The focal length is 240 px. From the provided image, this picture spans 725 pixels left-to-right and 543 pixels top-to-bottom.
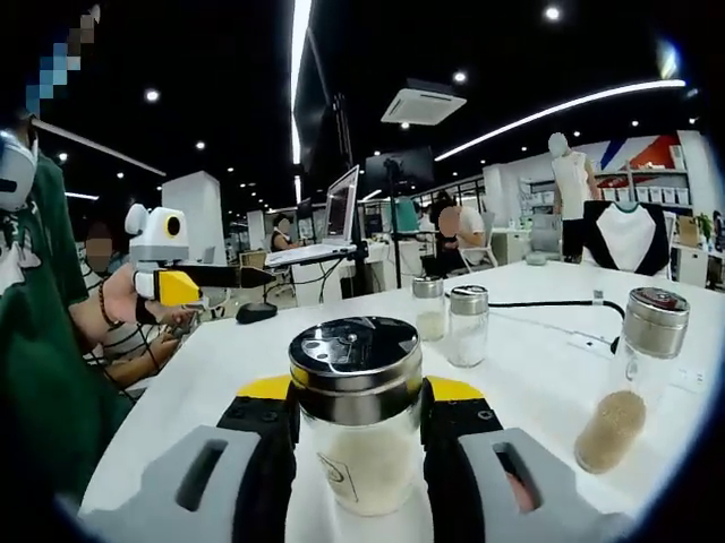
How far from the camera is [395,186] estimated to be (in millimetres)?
1829

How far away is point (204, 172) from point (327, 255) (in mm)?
4129

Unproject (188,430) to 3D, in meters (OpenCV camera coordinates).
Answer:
(-0.168, 0.156, 0.149)

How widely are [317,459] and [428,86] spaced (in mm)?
3026

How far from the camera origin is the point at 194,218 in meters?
3.242

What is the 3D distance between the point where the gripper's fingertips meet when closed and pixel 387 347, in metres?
0.052

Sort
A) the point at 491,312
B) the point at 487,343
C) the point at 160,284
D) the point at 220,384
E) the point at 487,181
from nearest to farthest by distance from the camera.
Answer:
the point at 160,284 < the point at 220,384 < the point at 487,343 < the point at 491,312 < the point at 487,181

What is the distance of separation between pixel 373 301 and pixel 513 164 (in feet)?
19.533

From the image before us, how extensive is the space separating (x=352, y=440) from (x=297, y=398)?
2.9cm

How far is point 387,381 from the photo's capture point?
2.83 inches

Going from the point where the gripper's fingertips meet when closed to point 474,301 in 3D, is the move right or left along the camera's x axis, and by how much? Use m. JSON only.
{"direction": "right", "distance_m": 0.105}

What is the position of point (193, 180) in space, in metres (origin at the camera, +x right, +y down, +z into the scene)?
(-2.858, -1.565, 3.154)

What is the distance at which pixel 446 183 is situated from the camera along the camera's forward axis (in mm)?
5458

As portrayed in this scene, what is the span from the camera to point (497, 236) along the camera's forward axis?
112.58 inches

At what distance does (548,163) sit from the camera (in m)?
3.578

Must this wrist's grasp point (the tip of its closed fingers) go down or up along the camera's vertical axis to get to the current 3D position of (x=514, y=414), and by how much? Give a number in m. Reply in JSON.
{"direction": "down", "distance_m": 0.068}

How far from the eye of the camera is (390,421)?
0.245 feet

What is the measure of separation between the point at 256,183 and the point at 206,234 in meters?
2.019

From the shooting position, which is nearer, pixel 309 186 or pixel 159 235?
pixel 159 235

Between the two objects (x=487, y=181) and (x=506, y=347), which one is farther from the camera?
(x=487, y=181)

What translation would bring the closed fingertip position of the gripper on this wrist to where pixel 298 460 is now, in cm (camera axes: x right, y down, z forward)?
(-5.9, 9.0, 0.9)

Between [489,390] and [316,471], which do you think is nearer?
[316,471]

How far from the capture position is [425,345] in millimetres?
309

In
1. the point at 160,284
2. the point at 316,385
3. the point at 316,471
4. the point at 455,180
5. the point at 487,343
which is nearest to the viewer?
the point at 316,385

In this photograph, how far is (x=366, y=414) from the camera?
0.071 m

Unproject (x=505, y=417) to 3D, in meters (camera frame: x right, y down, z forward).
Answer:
(0.124, 0.125, 0.147)

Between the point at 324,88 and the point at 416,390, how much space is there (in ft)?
2.164
